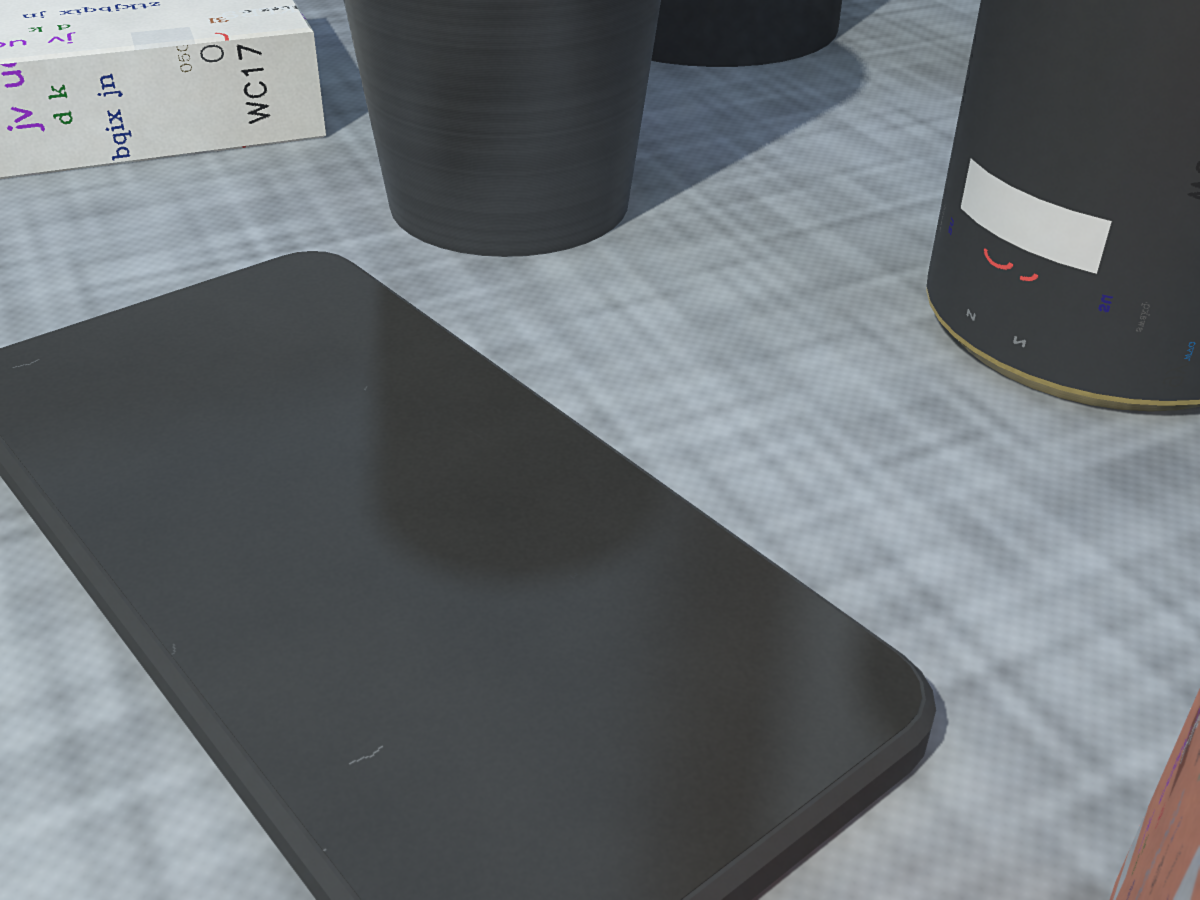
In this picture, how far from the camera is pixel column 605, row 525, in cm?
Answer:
Around 18.0 centimetres.
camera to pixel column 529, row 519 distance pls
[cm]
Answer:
Around 18.1 centimetres.
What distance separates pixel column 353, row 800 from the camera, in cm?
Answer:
Around 14.1 centimetres.
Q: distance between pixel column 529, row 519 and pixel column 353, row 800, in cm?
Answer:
Around 5.2 centimetres.
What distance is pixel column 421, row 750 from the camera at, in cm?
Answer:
Around 14.7 centimetres.
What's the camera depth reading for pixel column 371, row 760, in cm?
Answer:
Around 14.6 centimetres.
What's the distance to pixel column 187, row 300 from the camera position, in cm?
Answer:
Around 22.9 centimetres.
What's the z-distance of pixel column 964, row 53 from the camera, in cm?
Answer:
Around 36.7 centimetres.
